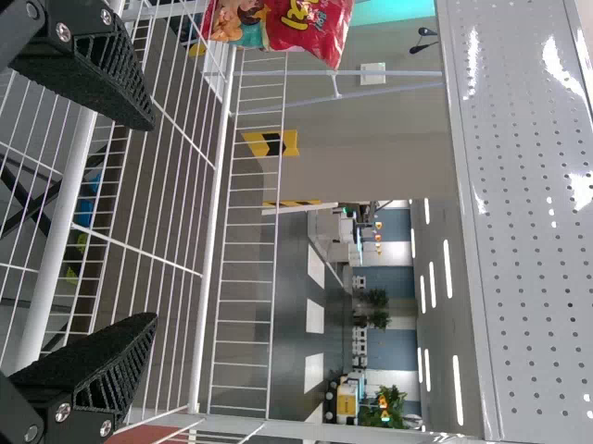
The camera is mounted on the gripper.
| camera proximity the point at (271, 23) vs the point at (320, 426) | point at (320, 426) |
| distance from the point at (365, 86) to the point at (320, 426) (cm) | 162.8 |
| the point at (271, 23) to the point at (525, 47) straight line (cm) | 37.2 |
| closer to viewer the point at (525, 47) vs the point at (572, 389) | point at (572, 389) |
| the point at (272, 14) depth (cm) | 53.4 |
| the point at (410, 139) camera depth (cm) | 163.5 |
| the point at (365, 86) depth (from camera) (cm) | 175.3 |
